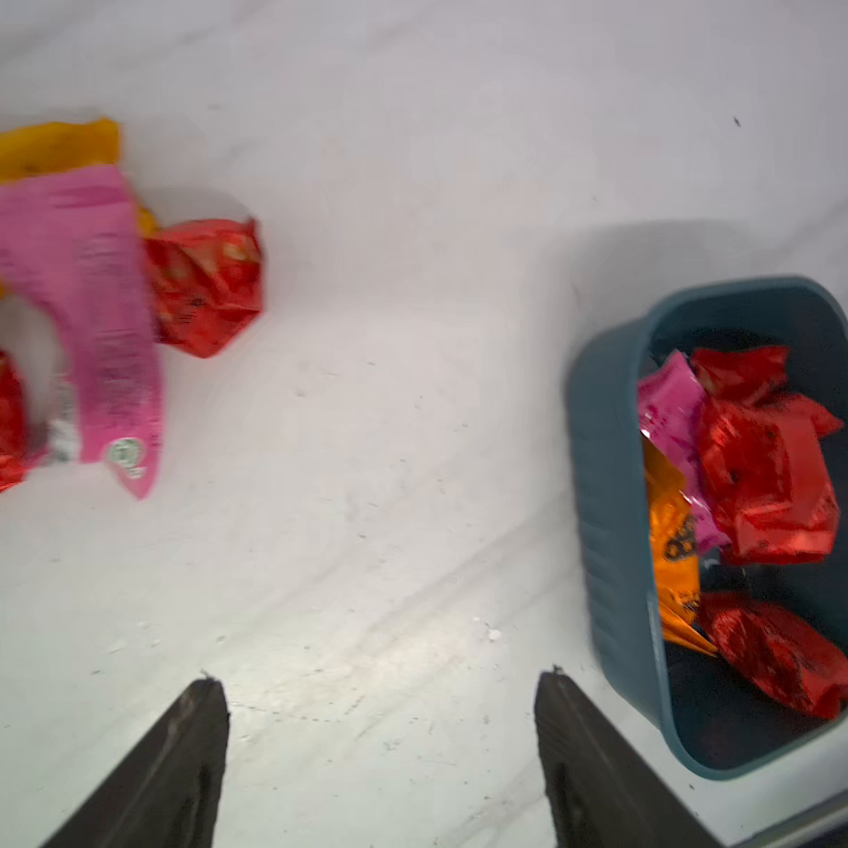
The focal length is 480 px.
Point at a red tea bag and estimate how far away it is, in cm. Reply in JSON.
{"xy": [774, 649], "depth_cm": 25.8}
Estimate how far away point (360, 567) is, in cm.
25.5
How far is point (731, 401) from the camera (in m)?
0.25
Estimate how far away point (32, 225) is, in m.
0.16
